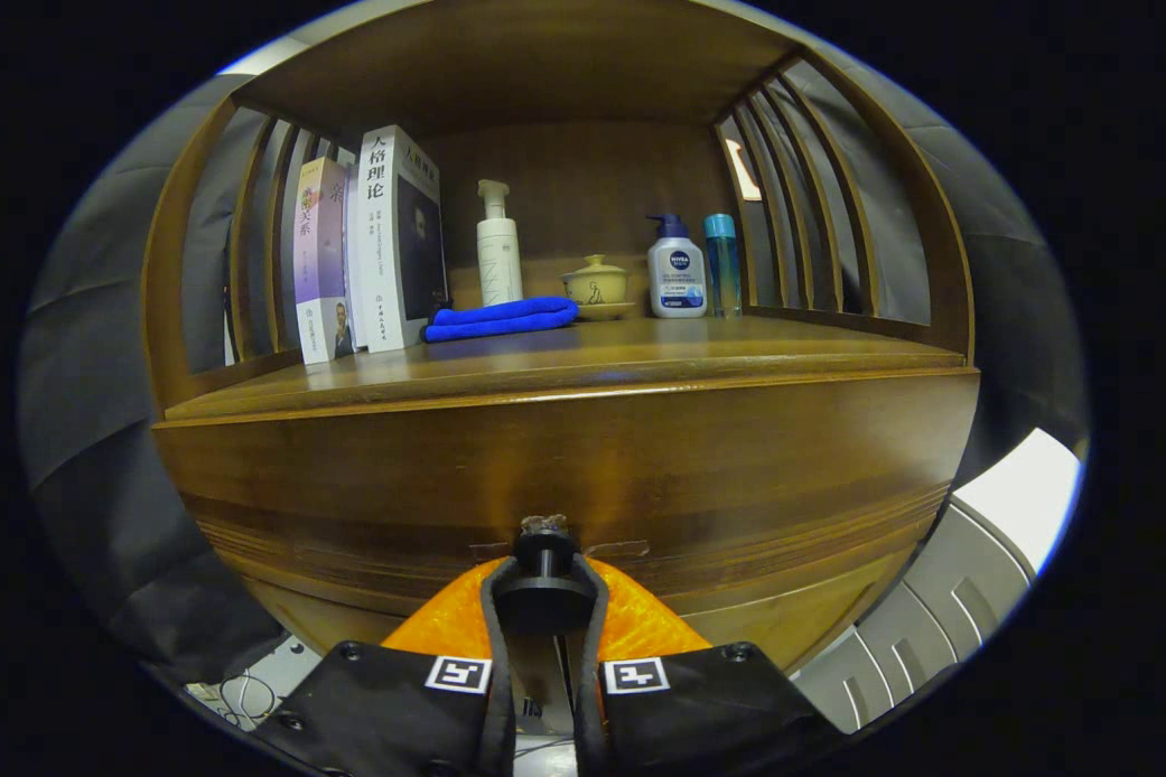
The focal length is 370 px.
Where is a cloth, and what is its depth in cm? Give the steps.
Location: (501, 318)
Opposite edges: (426, 327), (577, 309)
Size in pixels = sqrt((577 - 426)**2 + (327 - 309)**2) = 152 px
Actual size ~ 13.3 cm
Depth = focal length * actual size / size in pixels = 370 * 13.3 / 152 = 32.4 cm
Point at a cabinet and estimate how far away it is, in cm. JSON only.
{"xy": [568, 448], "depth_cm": 13.0}
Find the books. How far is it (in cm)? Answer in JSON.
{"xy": [372, 246], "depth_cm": 24.9}
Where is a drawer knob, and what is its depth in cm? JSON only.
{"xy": [543, 560], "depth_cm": 12.7}
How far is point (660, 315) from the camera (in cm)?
37.4
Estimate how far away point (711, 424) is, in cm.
12.5
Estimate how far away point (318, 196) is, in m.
0.215
